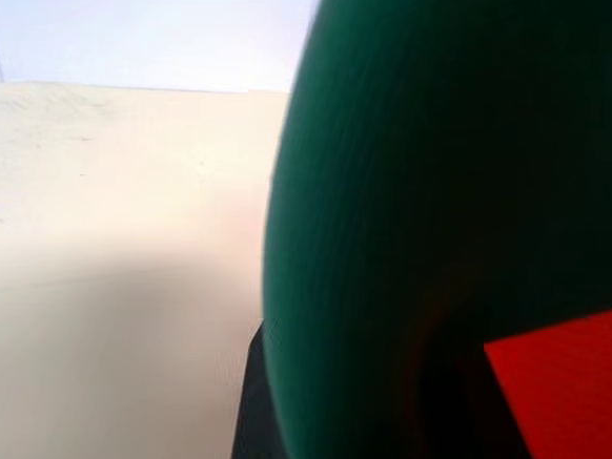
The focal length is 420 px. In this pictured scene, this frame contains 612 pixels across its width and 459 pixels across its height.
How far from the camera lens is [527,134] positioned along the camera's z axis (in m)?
0.06

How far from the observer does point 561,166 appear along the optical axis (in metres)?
0.07

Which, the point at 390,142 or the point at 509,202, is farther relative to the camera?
the point at 509,202

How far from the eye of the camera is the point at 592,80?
63mm

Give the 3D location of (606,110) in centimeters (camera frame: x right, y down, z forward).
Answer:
(4.8, -1.9, 6.5)

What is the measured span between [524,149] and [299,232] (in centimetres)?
4.2

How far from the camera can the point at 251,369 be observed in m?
0.07

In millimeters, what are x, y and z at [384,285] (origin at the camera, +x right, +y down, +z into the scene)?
(11, 8, 60)

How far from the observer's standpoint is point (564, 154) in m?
0.07

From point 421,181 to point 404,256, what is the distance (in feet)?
0.04

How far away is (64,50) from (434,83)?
0.49 metres

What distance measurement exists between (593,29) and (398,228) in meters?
0.04

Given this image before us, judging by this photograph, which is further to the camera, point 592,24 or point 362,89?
point 362,89

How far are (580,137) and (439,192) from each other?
0.087 ft

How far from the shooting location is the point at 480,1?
48mm

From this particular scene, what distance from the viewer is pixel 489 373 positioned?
0.225 feet

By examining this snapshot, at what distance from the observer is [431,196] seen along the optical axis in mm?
62

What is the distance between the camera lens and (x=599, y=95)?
6.4cm

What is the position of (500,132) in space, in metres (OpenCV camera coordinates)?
(0.030, -0.015, 0.063)

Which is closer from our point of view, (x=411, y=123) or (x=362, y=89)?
(x=411, y=123)
